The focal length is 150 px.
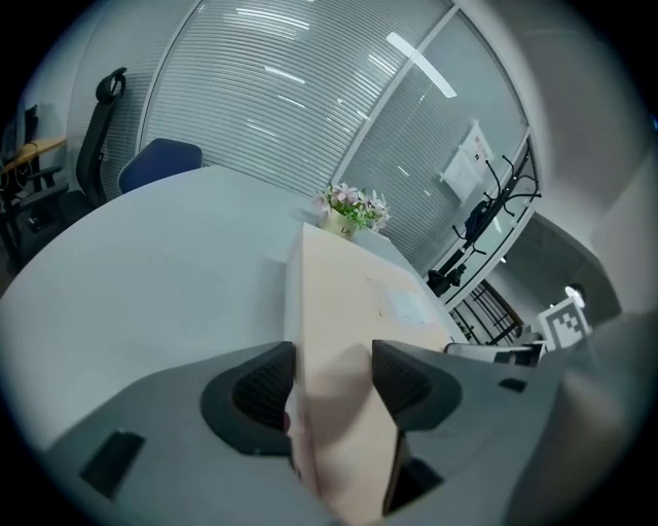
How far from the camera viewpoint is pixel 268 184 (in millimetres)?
607

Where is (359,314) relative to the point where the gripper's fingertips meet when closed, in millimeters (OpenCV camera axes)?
(15, -10, 14)

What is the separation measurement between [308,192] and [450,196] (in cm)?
88.9

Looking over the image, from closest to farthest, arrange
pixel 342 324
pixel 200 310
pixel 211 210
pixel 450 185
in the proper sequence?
pixel 342 324 < pixel 200 310 < pixel 211 210 < pixel 450 185

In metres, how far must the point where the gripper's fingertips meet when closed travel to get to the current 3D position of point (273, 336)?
0.099

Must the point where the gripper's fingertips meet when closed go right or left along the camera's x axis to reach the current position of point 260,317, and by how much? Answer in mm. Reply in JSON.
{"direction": "left", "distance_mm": 95}

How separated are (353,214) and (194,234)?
0.367 meters

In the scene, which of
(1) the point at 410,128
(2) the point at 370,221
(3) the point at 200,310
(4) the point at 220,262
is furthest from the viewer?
(1) the point at 410,128

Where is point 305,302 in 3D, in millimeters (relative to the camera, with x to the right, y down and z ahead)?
(-19, 29, 111)

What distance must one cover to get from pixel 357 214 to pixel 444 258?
1.052 meters

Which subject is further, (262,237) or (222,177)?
(222,177)

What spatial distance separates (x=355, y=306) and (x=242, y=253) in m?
0.208

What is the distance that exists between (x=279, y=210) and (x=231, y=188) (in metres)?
0.171

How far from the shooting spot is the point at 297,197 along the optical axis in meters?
0.636

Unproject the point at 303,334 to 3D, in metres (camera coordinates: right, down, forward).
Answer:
(-0.019, 0.048, 0.098)

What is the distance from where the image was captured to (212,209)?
0.925 feet

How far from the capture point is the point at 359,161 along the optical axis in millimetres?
656

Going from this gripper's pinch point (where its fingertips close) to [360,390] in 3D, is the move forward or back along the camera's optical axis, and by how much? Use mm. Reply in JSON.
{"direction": "back", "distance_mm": 22}

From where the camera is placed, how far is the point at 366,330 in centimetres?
11.8

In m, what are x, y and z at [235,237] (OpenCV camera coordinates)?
(-0.176, -0.046, 0.257)

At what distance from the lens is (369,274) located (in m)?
0.159

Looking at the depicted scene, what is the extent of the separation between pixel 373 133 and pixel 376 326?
31.91 inches

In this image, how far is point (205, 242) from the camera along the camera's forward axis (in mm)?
208

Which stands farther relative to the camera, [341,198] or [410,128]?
[410,128]

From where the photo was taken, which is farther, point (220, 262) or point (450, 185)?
point (450, 185)

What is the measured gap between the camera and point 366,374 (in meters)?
0.097

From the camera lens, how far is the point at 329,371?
0.092 metres
